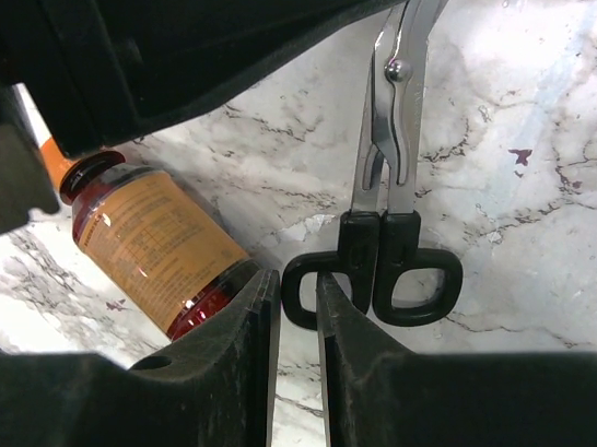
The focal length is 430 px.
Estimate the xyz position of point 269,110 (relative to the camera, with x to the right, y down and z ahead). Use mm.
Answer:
(-11, -44, 168)

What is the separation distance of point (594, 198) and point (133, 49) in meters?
0.137

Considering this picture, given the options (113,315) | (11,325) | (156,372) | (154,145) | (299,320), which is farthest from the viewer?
(11,325)

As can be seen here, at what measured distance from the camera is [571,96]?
0.128m

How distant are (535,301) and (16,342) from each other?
289 millimetres

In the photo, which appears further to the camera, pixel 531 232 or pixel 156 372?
pixel 531 232

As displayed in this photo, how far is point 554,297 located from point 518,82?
0.239 ft

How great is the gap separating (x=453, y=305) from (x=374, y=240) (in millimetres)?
44

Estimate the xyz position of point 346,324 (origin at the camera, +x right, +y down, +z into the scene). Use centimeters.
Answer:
(1.1, 2.2, 9.4)

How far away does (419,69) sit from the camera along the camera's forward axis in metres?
0.109

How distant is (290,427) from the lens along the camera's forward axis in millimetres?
198

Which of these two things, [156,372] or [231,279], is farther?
[231,279]

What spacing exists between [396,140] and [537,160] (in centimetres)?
5.2

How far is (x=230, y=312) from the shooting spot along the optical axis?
10.4 centimetres

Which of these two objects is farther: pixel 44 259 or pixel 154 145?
pixel 44 259

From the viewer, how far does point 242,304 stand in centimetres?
10.9

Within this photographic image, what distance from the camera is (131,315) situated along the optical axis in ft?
0.731

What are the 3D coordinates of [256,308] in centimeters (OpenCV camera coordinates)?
(-1.1, 2.2, 10.9)

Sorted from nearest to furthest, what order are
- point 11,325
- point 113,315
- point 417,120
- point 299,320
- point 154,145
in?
point 417,120 → point 299,320 → point 154,145 → point 113,315 → point 11,325

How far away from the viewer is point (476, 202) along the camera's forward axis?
0.476 feet

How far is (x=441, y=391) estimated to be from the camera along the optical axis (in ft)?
0.100

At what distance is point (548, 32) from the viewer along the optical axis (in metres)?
0.127
